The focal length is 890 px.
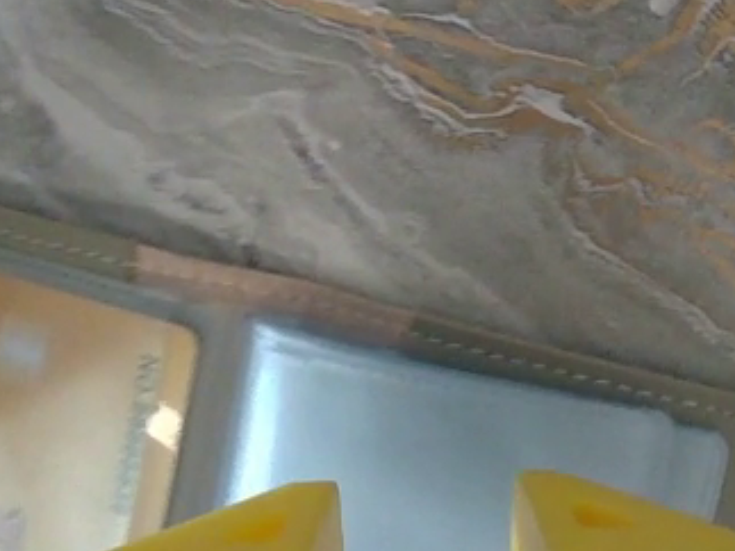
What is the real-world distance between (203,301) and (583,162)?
0.062 m

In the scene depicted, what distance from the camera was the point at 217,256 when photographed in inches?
5.50

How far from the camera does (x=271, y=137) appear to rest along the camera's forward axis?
0.135m

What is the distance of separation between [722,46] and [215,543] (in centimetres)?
9.3

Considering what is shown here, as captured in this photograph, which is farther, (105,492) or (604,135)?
(105,492)

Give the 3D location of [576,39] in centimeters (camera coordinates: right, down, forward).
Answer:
(3.0, -3.4, 12.3)

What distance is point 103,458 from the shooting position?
14.6cm

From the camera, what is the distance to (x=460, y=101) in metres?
0.128

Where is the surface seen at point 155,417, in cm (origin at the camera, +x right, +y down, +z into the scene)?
(-3.3, 2.2, 14.4)

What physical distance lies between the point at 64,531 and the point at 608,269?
0.096 meters

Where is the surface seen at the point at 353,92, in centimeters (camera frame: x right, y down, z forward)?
(-0.2, -2.7, 13.1)

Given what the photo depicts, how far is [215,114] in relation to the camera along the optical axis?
136 millimetres

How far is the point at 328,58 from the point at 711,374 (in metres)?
0.073

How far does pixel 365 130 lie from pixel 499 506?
6.0 cm

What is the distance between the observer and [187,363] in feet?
0.470

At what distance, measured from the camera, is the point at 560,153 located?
127 mm

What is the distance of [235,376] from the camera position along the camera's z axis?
142 millimetres

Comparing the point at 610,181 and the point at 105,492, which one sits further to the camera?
the point at 105,492

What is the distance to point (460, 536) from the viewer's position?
0.137 m

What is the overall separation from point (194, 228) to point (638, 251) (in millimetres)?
67
